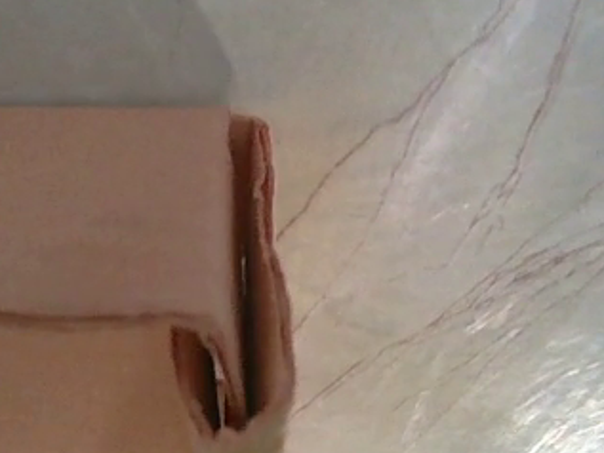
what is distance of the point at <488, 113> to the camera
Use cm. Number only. 8.0
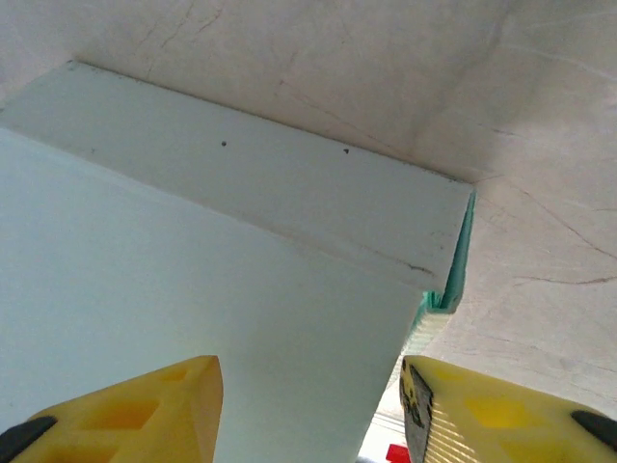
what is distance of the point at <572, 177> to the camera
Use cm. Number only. 9.2
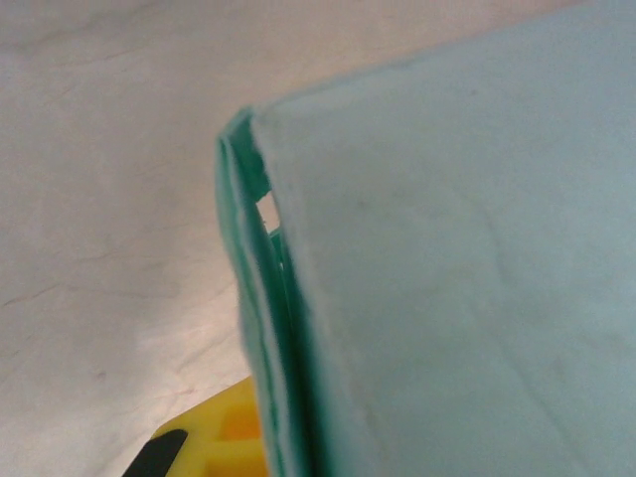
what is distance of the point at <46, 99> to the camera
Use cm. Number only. 18.5
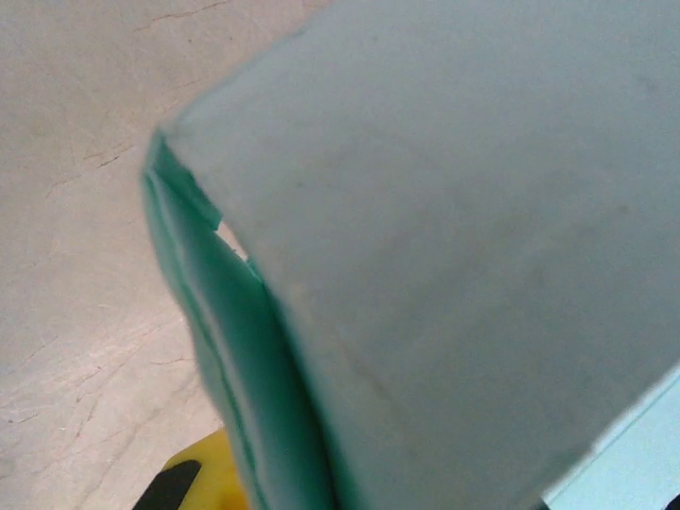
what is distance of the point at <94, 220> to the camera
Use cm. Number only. 17.7
